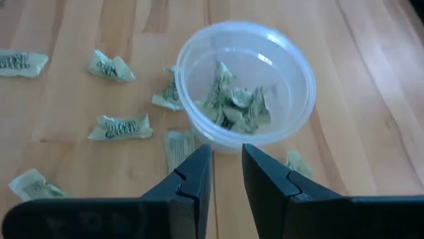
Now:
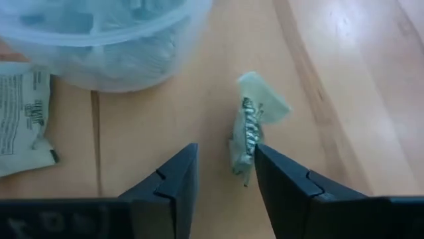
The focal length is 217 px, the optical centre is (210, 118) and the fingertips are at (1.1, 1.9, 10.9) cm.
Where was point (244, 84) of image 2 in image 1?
[291, 155]
